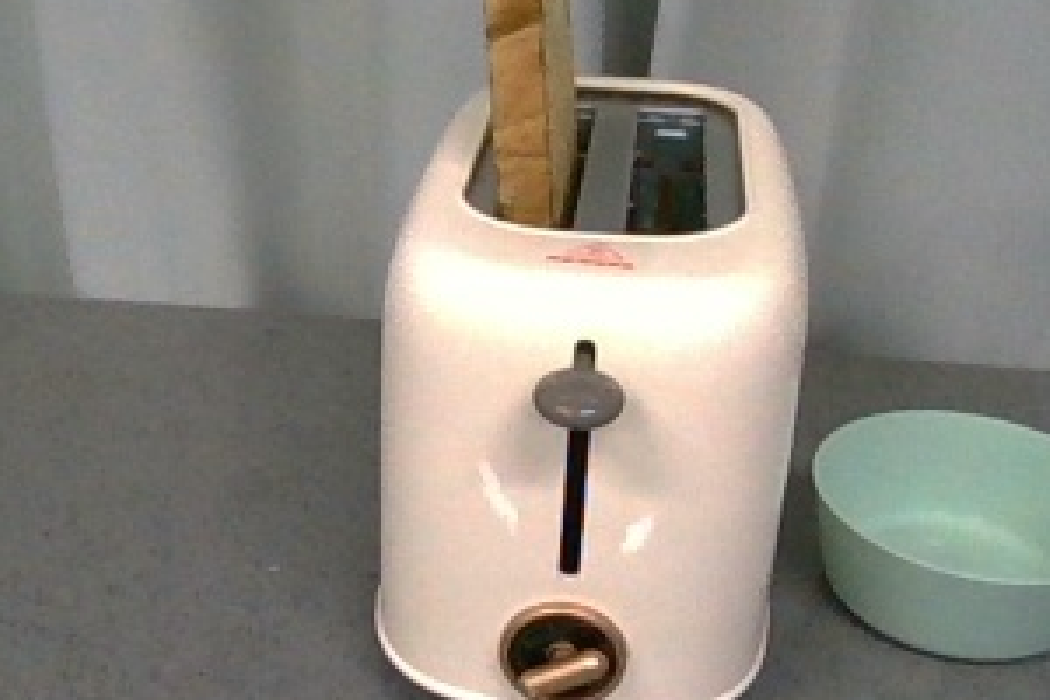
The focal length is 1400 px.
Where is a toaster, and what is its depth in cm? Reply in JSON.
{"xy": [589, 379], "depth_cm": 36.9}
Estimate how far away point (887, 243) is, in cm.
68.5
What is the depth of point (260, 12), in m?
0.674
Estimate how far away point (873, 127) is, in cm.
65.4
